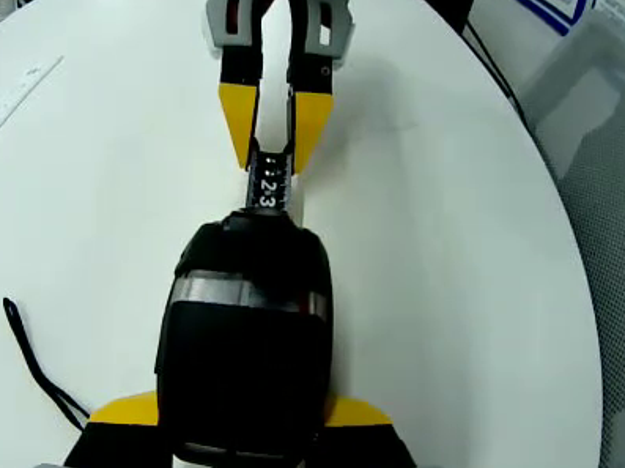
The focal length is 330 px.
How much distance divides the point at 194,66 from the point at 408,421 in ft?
1.11

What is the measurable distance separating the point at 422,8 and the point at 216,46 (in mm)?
542

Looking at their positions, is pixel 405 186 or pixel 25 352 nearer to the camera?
pixel 25 352

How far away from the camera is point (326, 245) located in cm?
19.0

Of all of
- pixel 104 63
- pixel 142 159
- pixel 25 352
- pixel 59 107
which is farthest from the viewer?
pixel 104 63

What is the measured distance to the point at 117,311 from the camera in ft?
0.49

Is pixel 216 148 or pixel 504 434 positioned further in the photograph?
pixel 216 148

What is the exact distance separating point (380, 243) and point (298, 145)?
7.4 cm

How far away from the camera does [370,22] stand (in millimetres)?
400

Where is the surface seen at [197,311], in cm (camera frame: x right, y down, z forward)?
(-2.8, 1.9, 7.7)

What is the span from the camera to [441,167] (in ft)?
0.79

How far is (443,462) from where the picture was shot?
130mm

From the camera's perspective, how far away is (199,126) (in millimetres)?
235

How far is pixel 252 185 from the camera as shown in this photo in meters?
0.17

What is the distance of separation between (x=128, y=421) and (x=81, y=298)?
0.11 meters

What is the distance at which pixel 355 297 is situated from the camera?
17.4 cm

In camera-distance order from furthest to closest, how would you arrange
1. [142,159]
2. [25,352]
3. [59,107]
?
[59,107], [142,159], [25,352]

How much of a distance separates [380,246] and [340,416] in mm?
118

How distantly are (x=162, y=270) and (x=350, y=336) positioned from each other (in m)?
0.11

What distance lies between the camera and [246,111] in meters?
0.16

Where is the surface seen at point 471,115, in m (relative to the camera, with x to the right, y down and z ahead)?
(0.163, -0.116, 0.291)

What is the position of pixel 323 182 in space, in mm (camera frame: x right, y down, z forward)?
(8, -34, 215)
